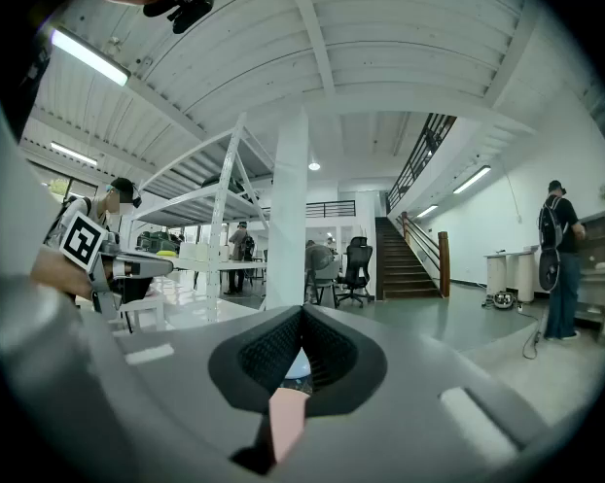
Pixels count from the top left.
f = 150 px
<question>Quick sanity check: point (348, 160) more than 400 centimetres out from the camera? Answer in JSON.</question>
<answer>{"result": true}</answer>
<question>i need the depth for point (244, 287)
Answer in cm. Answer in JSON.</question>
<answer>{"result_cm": 340.5}</answer>
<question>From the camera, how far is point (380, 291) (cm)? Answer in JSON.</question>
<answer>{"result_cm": 246.8}</answer>
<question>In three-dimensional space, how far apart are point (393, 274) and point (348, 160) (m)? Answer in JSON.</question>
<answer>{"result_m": 5.802}</answer>
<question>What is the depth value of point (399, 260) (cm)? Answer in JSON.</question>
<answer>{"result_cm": 334.1}</answer>
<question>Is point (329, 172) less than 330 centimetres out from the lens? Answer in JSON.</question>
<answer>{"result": false}</answer>
